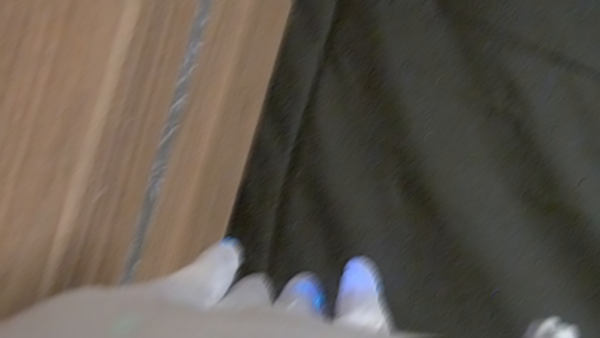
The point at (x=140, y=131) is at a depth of 26 cm.
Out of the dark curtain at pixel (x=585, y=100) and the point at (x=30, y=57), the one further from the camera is the dark curtain at pixel (x=585, y=100).
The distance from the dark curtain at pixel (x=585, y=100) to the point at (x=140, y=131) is 58 cm.
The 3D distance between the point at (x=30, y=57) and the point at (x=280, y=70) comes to 42 cm.
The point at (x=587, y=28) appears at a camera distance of 59 cm.
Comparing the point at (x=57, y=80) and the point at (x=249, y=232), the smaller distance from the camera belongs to the point at (x=57, y=80).
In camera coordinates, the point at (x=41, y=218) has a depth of 19 cm.
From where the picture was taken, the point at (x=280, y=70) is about 57 cm away.
